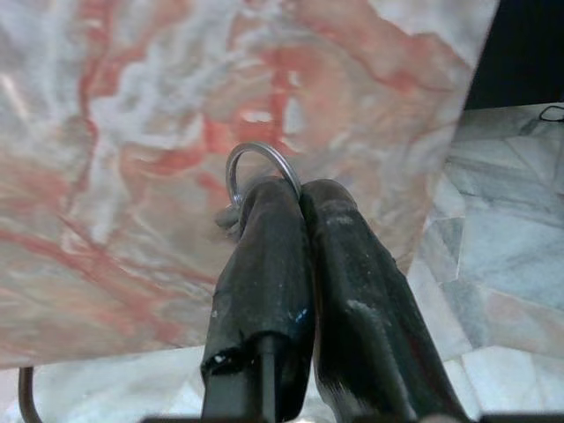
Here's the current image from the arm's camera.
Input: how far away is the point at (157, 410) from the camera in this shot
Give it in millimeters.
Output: 745
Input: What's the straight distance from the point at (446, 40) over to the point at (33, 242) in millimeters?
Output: 437
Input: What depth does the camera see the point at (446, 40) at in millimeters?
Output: 280
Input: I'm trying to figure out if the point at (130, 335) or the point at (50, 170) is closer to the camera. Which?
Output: point at (50, 170)
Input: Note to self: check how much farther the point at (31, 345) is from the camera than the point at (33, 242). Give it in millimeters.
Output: 140
